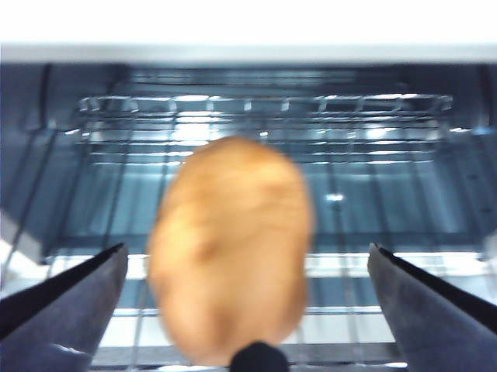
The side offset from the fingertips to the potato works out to 0.3 in left.
